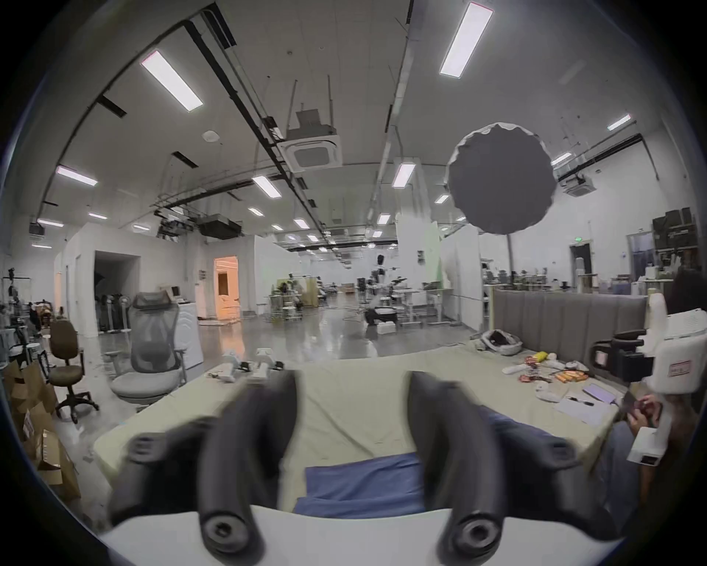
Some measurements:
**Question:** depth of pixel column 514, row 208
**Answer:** I'd say 1137 mm.

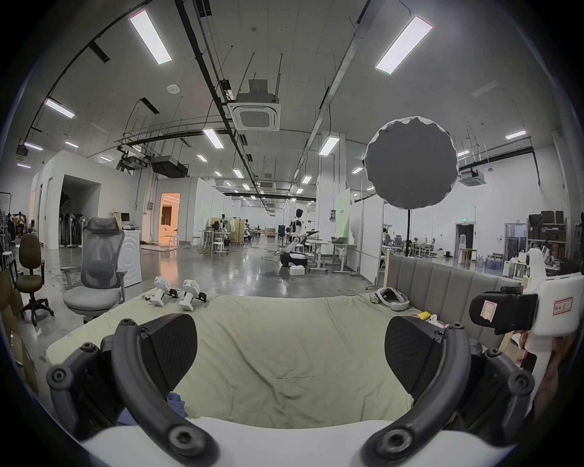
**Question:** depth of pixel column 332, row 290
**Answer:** I'd say 2839 mm.

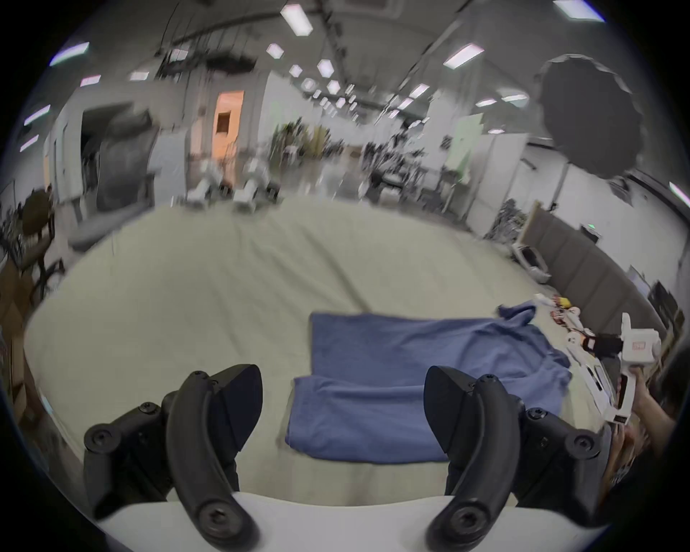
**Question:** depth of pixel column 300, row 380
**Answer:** I'd say 245 mm.

